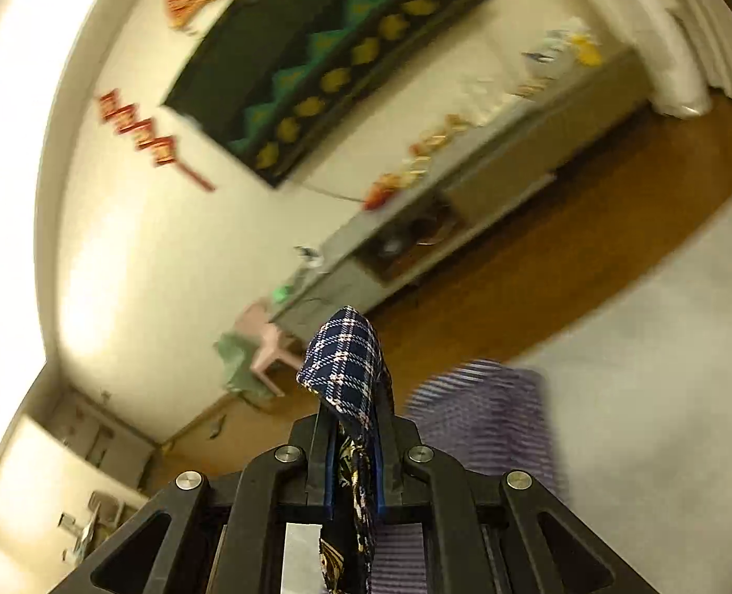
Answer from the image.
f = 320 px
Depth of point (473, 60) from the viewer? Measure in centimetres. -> I'd estimate 111.3 centimetres.
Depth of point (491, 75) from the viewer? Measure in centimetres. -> I'd estimate 114.5 centimetres.
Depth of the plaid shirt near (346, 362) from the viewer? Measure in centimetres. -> I'd estimate 10.4 centimetres.
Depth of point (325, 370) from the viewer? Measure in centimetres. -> I'd estimate 10.1 centimetres.
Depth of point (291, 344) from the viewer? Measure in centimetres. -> I'd estimate 207.7 centimetres.
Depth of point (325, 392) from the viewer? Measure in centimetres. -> I'd estimate 9.2 centimetres.
